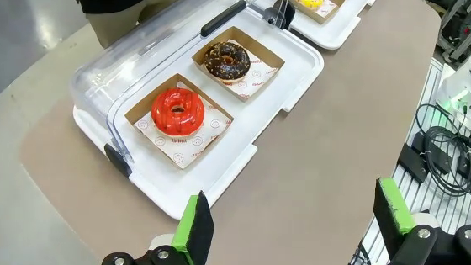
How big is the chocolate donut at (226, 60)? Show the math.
Physical span ~ 9.1 cm
Edge pixels: (208, 49), (246, 72)
Span in the image = sqrt((246 - 208)**2 + (72 - 49)**2) = 44 px
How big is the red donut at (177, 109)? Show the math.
Physical span ~ 9.2 cm
Edge pixels: (150, 112), (203, 112)
Span in the image = 203 - 150 = 53 px
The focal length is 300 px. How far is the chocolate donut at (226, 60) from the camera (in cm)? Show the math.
Depth = focal length * physical span / span in the image = 300 * 9.1 / 44 = 62.0 cm
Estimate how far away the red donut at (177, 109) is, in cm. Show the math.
Depth = focal length * physical span / span in the image = 300 * 9.2 / 53 = 52.1 cm
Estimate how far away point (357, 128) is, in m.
0.616
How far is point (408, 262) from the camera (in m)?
0.076
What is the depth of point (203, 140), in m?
0.510
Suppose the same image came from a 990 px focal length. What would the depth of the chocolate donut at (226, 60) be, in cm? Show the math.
Depth = focal length * physical span / span in the image = 990 * 9.1 / 44 = 204.8 cm
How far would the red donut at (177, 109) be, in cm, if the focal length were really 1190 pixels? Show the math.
Depth = focal length * physical span / span in the image = 1190 * 9.2 / 53 = 206.6 cm
